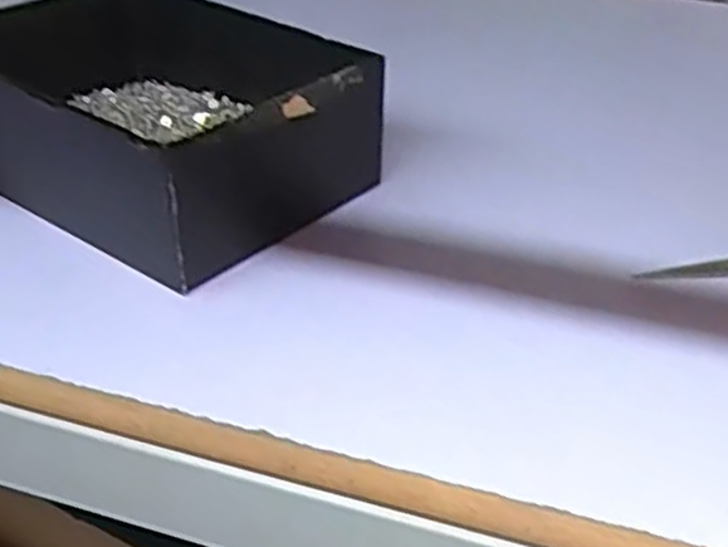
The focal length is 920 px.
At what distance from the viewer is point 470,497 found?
255mm

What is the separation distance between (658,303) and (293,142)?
15.1 centimetres

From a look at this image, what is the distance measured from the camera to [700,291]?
1.131 ft

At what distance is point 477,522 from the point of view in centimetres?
25.5

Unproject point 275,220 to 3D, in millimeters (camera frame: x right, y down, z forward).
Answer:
(-33, -20, 352)

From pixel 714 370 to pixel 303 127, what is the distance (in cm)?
18.6

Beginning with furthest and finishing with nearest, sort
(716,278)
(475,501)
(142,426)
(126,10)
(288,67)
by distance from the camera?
(126,10), (288,67), (716,278), (142,426), (475,501)

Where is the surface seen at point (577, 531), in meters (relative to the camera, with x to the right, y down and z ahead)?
(0.059, 0.071, 0.248)

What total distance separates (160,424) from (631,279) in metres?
0.184

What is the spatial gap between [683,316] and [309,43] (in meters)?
0.182

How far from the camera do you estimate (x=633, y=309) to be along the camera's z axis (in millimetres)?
359

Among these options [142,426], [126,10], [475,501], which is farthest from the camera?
[126,10]

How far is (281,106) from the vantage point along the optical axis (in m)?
0.325

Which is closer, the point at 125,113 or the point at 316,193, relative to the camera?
the point at 316,193

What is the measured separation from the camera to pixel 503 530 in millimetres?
255

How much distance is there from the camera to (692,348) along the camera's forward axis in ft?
1.180

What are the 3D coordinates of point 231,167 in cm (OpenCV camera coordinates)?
(-4.4, -3.5, 31.3)

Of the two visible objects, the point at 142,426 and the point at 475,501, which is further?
the point at 142,426

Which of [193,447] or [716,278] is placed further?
[716,278]

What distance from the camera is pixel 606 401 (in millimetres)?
427

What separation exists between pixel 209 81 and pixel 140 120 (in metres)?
0.043

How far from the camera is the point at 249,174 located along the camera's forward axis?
0.324 m
